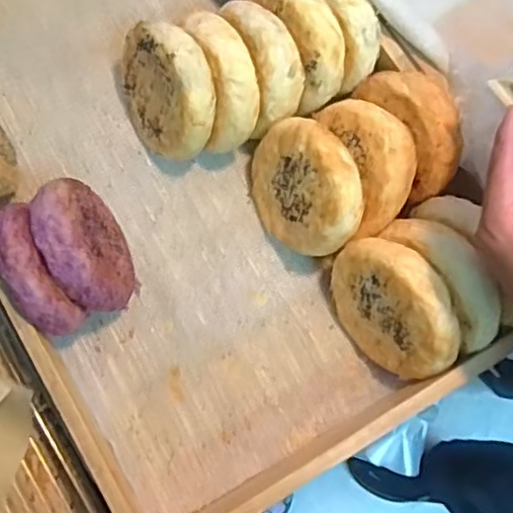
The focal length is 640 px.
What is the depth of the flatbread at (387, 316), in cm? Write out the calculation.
Edges: (399, 243), (399, 377)
Real size ≈ 10.9 cm
Apparent size = 377 − 243 = 134 px
Distance = focal length × real size ÷ apparent size = 640 × 10.9 ÷ 134 = 52.1 cm
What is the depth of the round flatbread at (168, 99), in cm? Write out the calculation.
Edges: (154, 21), (185, 160)
Real size ≈ 12.7 cm
Apparent size = √((185 − 154)² + (160 − 21)²) = 142 px
Distance = focal length × real size ÷ apparent size = 640 × 12.7 ÷ 142 = 57.2 cm
